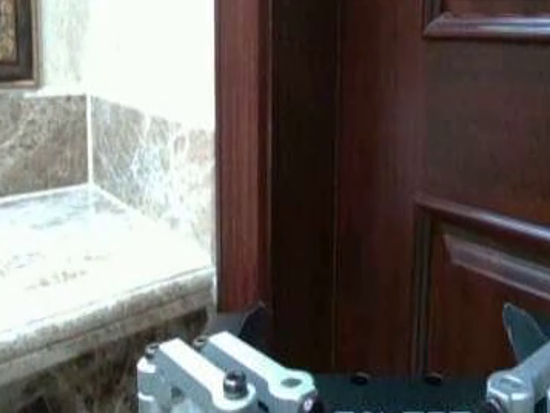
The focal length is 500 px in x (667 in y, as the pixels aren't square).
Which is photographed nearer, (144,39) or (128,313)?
(128,313)

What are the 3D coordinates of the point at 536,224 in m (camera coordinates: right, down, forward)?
(0.222, 0.012, 0.400)

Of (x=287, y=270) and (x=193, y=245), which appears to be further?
(x=193, y=245)

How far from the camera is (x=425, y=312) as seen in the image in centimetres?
50.2

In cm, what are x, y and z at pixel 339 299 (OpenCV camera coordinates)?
(7.6, 8.1, 59.1)

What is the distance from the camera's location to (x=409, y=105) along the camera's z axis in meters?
0.488

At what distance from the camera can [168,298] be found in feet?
1.822

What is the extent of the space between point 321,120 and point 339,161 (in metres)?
0.043

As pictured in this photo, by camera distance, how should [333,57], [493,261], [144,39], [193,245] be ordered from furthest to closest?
[144,39] > [193,245] > [333,57] > [493,261]

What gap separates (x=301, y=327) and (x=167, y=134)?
0.810 feet

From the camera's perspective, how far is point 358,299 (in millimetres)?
569

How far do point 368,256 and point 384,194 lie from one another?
5.8 cm

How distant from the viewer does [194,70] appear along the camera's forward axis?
615 millimetres

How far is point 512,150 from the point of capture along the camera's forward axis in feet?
1.347

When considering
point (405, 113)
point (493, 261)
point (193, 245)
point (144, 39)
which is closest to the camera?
point (493, 261)

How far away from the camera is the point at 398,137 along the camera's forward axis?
1.649ft

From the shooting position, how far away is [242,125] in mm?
519

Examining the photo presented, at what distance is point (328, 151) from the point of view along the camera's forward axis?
0.560 meters

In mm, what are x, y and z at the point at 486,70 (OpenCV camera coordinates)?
(188, -91, 422)

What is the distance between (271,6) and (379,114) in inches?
5.45

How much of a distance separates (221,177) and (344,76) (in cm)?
15.7

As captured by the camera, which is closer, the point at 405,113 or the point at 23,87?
the point at 405,113

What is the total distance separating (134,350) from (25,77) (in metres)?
0.401
